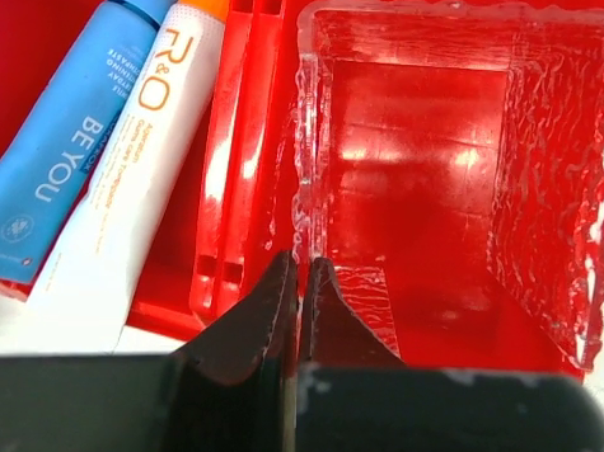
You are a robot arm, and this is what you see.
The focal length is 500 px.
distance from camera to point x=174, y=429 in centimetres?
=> 3.7 centimeters.
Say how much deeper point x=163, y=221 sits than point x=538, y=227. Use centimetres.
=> 7.8 centimeters.
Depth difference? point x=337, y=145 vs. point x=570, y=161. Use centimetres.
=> 8.7 centimeters.
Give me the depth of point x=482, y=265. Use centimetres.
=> 22.6 centimeters.
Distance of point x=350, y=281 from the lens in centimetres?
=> 23.0 centimeters.
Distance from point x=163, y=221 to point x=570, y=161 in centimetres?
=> 17.8 centimeters.
